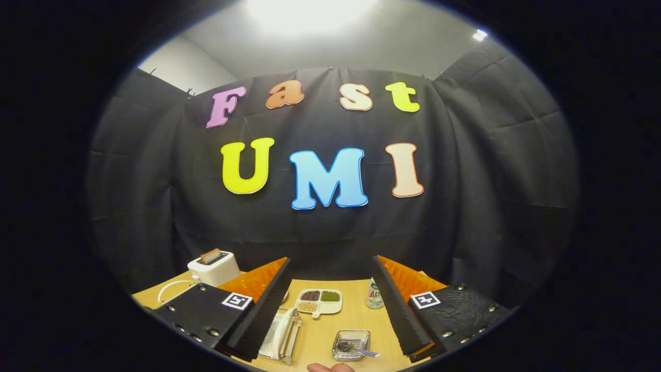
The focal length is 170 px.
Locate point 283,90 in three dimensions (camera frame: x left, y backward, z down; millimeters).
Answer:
(285, -738, -649)

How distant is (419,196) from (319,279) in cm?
67.5

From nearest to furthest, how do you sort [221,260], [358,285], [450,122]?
[221,260]
[358,285]
[450,122]

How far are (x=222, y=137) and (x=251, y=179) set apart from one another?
1.154ft

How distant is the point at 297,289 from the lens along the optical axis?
0.561 meters

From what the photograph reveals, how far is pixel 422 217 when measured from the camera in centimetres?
74.1

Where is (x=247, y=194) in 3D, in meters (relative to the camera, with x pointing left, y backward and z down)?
(0.422, -0.733, 0.009)

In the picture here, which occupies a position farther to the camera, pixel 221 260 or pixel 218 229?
pixel 218 229

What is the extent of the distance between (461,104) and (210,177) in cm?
145.3

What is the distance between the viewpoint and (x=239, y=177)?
730mm

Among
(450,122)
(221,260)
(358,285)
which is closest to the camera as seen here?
(221,260)

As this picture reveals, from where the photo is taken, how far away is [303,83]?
0.740m

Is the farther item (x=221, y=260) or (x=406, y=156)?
(x=406, y=156)

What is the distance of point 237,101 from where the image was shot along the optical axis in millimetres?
726

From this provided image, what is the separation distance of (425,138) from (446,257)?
73.9 centimetres

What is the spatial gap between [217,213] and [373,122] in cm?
95.5

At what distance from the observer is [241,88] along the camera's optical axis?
2.355 ft

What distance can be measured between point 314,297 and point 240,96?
1.210m

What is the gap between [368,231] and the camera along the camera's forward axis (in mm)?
750

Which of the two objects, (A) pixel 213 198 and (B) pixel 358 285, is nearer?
(B) pixel 358 285

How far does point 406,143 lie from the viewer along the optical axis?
0.748m

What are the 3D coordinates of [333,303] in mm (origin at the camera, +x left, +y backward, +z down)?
(5, -454, 428)

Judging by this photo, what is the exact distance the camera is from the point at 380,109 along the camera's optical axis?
0.754m
